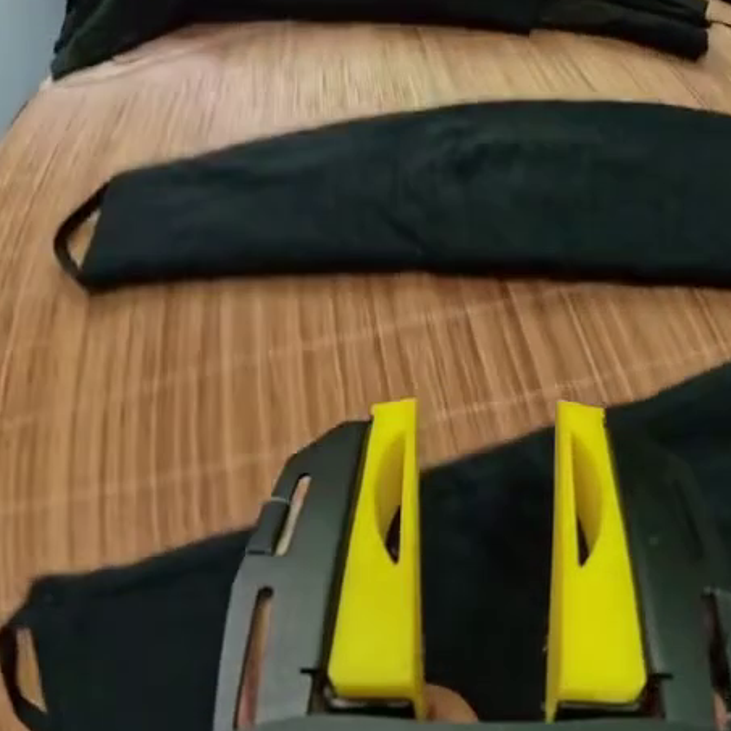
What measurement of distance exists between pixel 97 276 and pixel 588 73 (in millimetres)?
584

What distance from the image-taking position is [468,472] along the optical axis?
0.872 ft

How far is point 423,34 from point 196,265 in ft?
1.439

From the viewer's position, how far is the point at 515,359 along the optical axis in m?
0.307

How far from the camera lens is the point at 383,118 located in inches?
16.58

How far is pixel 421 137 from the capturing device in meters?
0.393

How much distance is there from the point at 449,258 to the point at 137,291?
279mm

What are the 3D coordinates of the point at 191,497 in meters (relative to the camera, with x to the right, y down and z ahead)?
(-0.126, 0.088, 0.305)

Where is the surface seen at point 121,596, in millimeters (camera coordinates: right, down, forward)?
(-182, 153, 280)

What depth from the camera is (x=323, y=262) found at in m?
0.361

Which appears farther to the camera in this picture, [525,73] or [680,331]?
[525,73]

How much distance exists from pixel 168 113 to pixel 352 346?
0.442 metres

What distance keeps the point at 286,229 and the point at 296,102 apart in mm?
218

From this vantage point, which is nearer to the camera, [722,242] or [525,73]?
[722,242]

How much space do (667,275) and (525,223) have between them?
0.405ft

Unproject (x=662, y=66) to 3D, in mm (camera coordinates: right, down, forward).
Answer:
(370, -428, 457)

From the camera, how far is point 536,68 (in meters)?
0.466

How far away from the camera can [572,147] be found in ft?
1.179

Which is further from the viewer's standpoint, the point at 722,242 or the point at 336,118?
the point at 336,118

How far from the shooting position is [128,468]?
0.324 m

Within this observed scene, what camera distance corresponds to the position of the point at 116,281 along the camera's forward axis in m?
0.398
